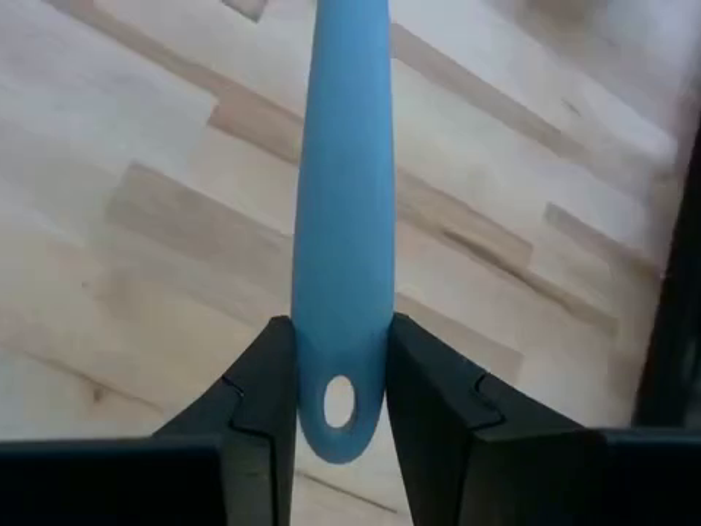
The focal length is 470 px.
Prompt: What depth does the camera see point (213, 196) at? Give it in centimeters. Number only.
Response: 20.7

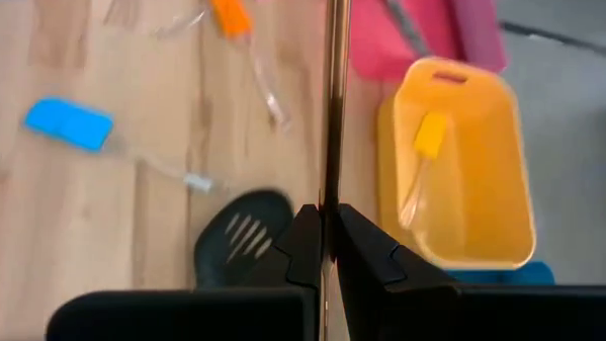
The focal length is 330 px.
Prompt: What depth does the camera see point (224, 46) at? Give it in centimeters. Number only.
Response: 34.2

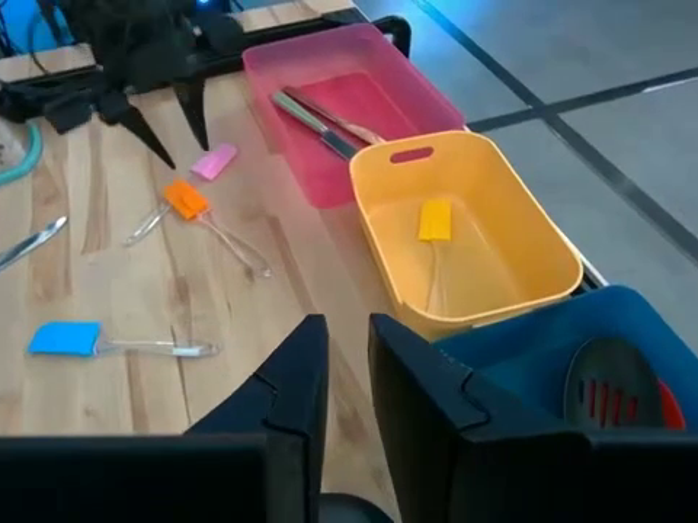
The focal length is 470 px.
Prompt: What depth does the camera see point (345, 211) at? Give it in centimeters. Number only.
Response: 51.9

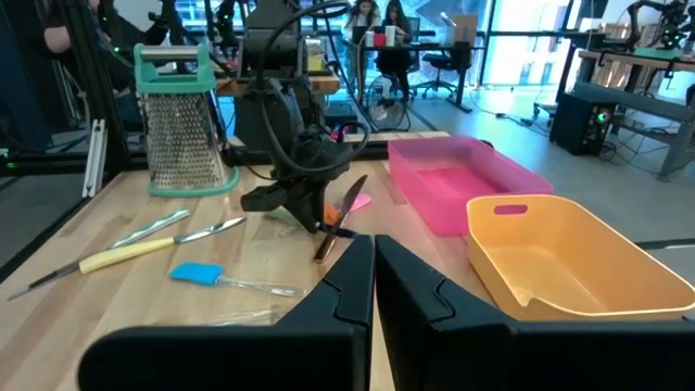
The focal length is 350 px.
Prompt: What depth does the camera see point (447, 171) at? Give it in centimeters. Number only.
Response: 72.1

